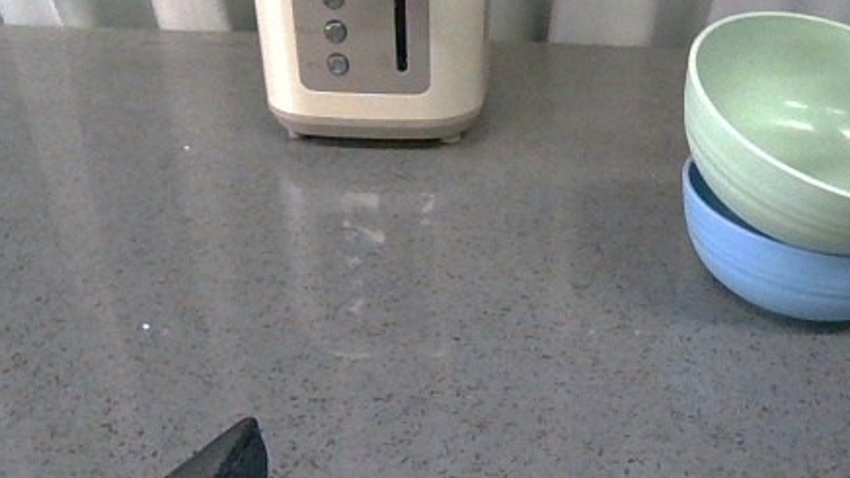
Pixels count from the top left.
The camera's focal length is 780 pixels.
Prompt: From fingertips to the blue bowl at [790, 281], what's the distance in meters? Roughly is fine. Leave out the unit.
Response: 0.27

Prompt: State the distance between the gripper fingertips and the green bowl at [786, 186]. Measure in meters. Roughly is fine. Leave out the unit.
Response: 0.24

